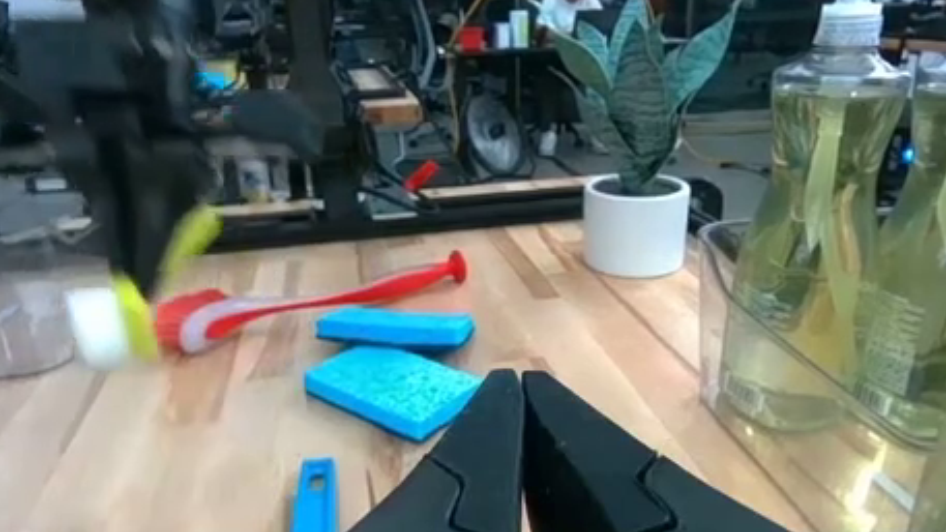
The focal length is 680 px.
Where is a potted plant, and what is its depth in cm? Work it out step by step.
Location: (634, 81)
Opposite edges: (592, 268), (649, 13)
Span in the image = √((649 − 592)² + (268 − 13)²) = 261 px
Real span ≈ 22.2 cm
Distance from the camera = focal length × real span / span in the image = 680 × 22.2 / 261 = 57.8 cm
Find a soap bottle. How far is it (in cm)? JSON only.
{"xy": [942, 282], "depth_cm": 34.2}
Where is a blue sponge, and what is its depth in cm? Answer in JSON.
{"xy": [404, 392], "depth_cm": 41.3}
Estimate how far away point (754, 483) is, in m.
0.351
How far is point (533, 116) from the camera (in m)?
4.215
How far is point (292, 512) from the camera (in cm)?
34.2
